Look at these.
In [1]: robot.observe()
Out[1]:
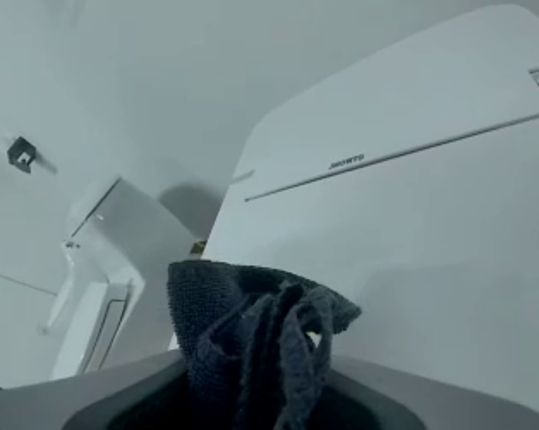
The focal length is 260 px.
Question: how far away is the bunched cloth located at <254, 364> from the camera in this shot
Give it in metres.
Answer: 0.079 metres

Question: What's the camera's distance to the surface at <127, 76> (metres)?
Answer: 0.538 metres

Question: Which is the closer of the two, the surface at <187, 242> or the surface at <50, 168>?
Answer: the surface at <187, 242>

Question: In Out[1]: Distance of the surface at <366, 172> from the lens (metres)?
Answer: 0.208 metres

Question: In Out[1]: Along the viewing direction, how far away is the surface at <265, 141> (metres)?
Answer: 0.369 metres

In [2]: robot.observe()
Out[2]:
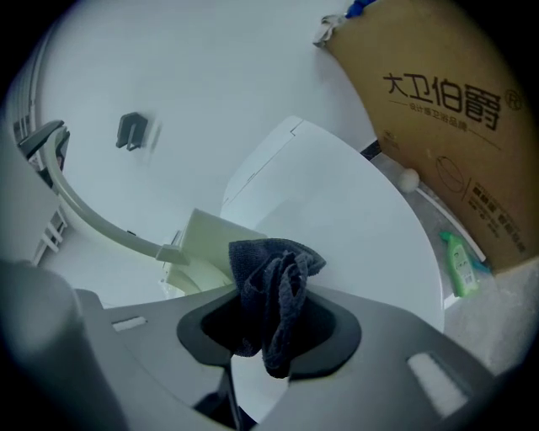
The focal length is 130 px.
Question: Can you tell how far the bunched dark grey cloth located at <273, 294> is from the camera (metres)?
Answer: 0.078 metres

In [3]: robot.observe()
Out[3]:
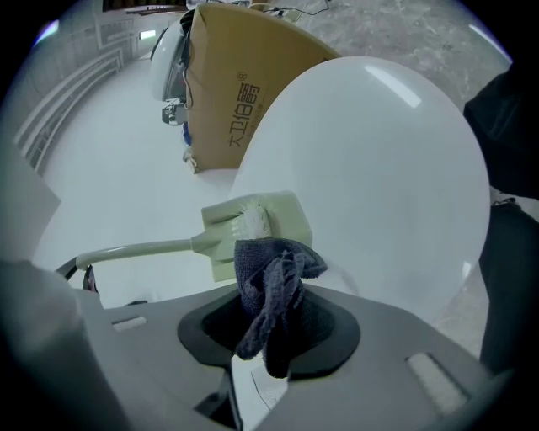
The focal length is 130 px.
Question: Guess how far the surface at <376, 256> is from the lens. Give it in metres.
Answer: 0.085 metres

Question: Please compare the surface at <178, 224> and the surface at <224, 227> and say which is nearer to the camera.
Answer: the surface at <224, 227>

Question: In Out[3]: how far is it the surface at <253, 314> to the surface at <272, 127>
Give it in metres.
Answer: 0.237 metres

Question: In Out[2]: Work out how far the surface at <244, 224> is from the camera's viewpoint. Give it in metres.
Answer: 0.269 metres

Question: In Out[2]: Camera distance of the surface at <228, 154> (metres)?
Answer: 0.564 metres

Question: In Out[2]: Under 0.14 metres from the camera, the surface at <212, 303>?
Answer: yes

